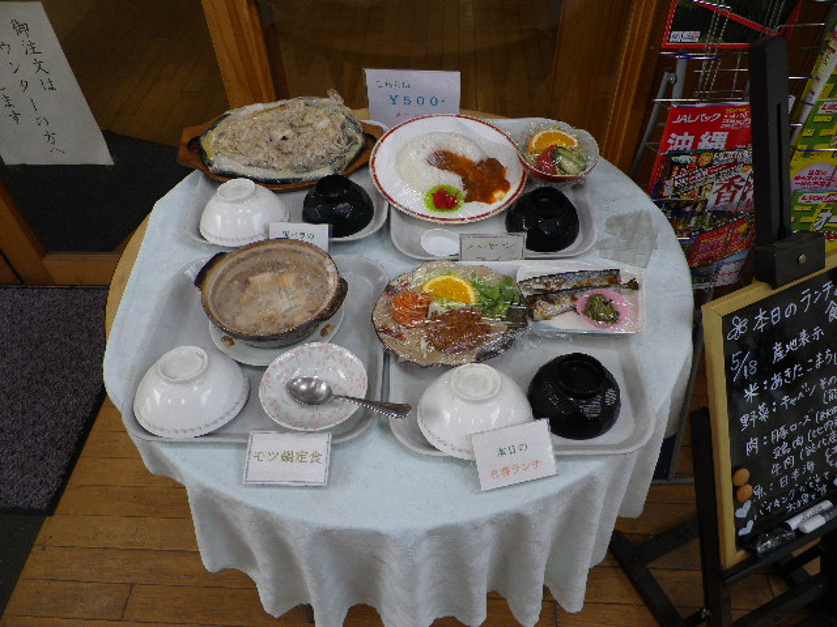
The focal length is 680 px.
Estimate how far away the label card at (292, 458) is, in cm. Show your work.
Opposite edges: (245, 458), (330, 460)
Real size ≈ 10.2 cm
Size in pixels = √((330 − 245)² + (460 − 458)²) = 85 px
Distance = focal length × real size ÷ size in pixels = 680 × 10.2 ÷ 85 = 81.6 cm
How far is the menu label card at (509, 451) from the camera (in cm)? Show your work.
Opposite edges: (474, 463), (553, 445)
Real size ≈ 9.4 cm
Size in pixels = √((553 − 474)² + (463 − 445)²) = 81 px
Distance = focal length × real size ÷ size in pixels = 680 × 9.4 ÷ 81 = 78.9 cm
